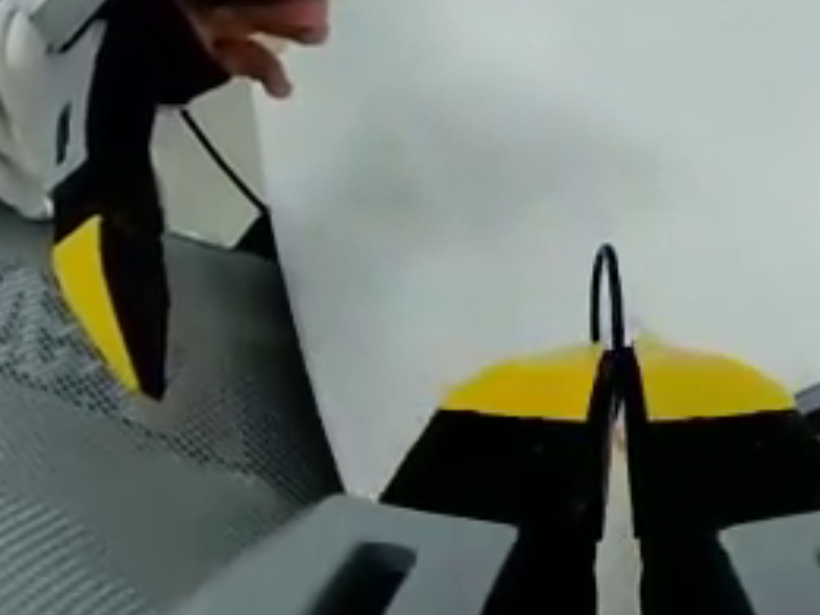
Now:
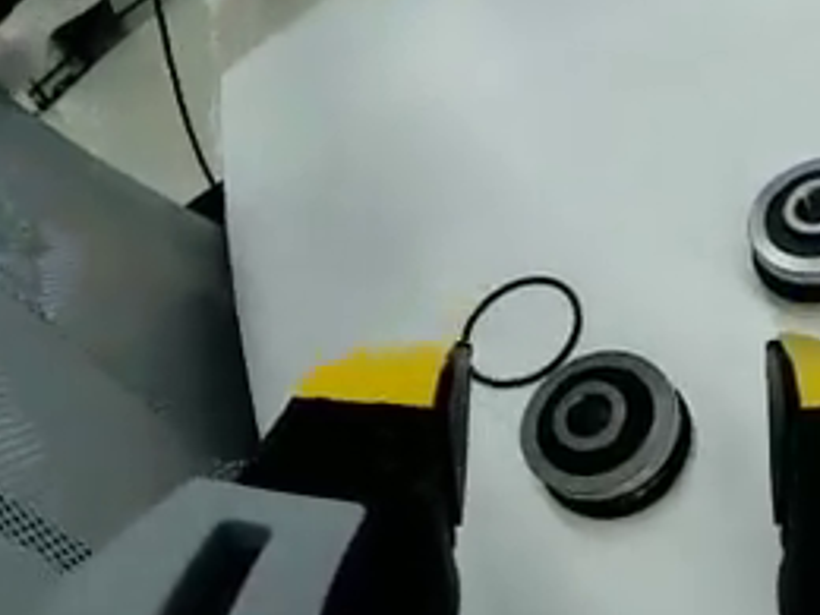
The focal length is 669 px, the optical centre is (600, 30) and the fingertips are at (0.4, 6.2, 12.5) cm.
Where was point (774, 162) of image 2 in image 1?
out of view
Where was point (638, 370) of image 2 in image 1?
out of view
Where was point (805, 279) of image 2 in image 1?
out of view
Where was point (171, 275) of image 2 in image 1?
[224, 327]
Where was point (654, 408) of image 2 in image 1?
out of view
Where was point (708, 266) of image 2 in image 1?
out of view
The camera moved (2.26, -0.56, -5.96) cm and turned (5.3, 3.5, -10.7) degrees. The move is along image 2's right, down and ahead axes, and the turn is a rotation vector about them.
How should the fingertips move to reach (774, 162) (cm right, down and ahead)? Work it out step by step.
Same point in image 1: out of view, so can't triangulate
Depth by eye ≈ 21.6 cm
Right of the camera ≈ 5.8 cm
Down from the camera ≈ 4.4 cm
Offset = (right, down, depth) - fingertips = (5.8, 4.4, 21.6) - (0.4, 6.2, 12.5) = (5.4, -1.8, 9.1) cm
Between the fingers? no
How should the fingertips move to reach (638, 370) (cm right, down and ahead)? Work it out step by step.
Same point in image 1: out of view, so can't triangulate
Depth by eye ≈ 15.1 cm
Right of the camera ≈ 0.9 cm
Down from the camera ≈ 8.5 cm
Offset = (right, down, depth) - fingertips = (0.9, 8.5, 15.1) - (0.4, 6.2, 12.5) = (0.5, 2.3, 2.6) cm
Between the fingers? no
